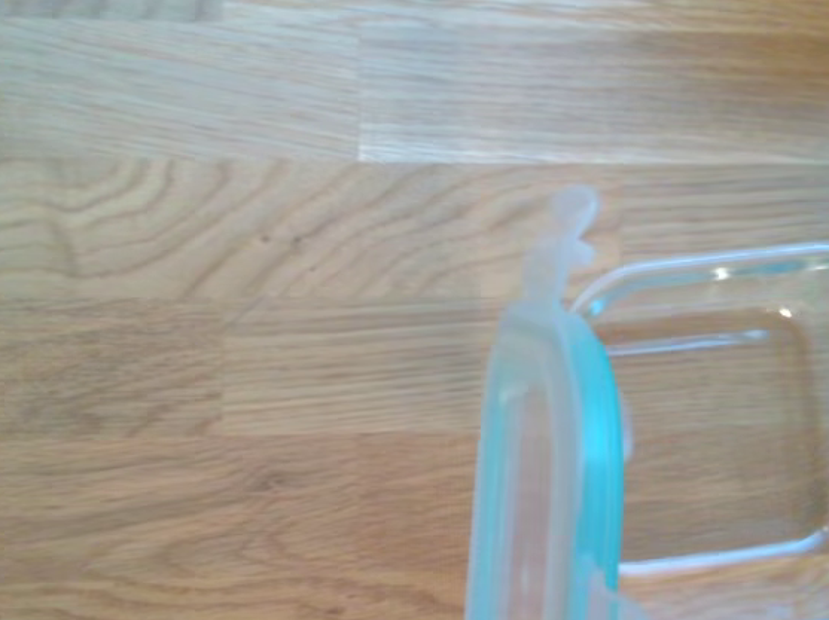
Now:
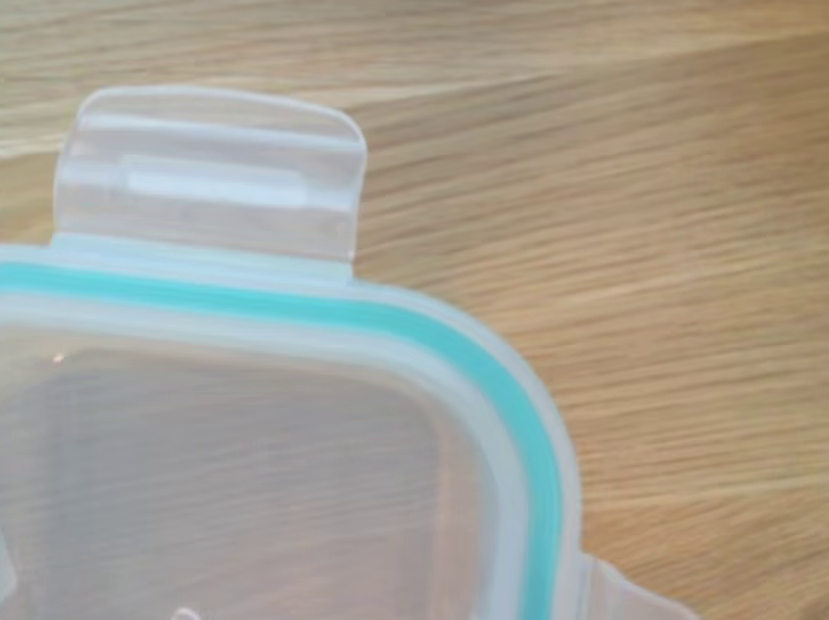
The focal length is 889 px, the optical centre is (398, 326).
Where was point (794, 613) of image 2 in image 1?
out of view
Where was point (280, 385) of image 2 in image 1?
[702, 325]
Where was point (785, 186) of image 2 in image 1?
out of view
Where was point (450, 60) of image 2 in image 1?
[826, 148]
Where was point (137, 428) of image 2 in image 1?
[610, 340]
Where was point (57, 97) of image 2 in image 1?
[597, 132]
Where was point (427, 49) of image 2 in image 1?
[815, 140]
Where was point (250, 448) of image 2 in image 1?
[679, 361]
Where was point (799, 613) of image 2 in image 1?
out of view
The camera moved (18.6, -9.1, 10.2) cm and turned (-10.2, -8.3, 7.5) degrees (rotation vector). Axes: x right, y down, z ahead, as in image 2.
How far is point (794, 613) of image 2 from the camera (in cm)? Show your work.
Match in image 1: out of view, so can't triangulate
Depth ≈ 21.1 cm
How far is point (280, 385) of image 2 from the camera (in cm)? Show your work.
Match in image 1: (702, 325)
Lens distortion: small
Without the rotation = (702, 325) rotated by (10.2, 8.3, -7.5) degrees = (849, 107)
Shift in x = 849 - 280 = 569 px
Pixels from centre = 849 - 398 = 451 px
Depth = (focal length · move right - pixels from centre · move ahead) / shift = (889 · 18.6 - 451 · 10.2) / 569 = (16535.4 - 4600.2) / 569 = 11935.2 / 569 = 21.0 cm
